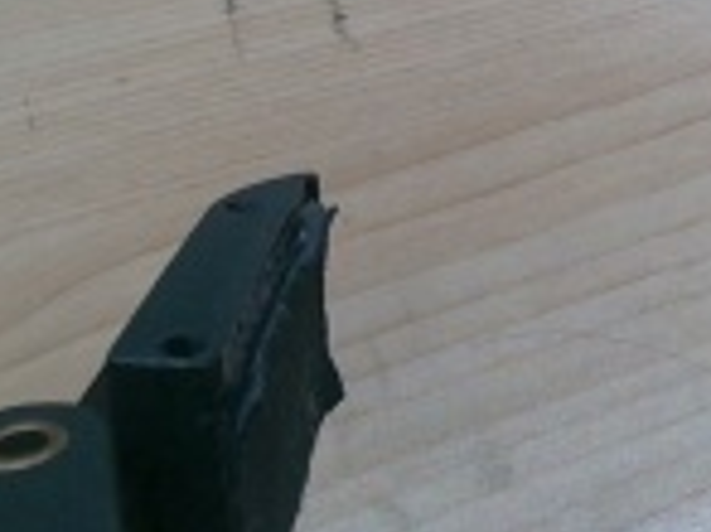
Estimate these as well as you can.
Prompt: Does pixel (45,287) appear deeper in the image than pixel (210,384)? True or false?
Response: true

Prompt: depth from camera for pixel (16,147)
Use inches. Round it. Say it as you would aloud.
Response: eight inches

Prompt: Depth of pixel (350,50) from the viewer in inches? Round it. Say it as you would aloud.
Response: eight inches

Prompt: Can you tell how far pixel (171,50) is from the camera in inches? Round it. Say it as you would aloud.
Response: nine inches

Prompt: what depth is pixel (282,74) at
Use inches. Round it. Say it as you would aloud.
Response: eight inches

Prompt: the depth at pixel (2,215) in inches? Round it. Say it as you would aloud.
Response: eight inches

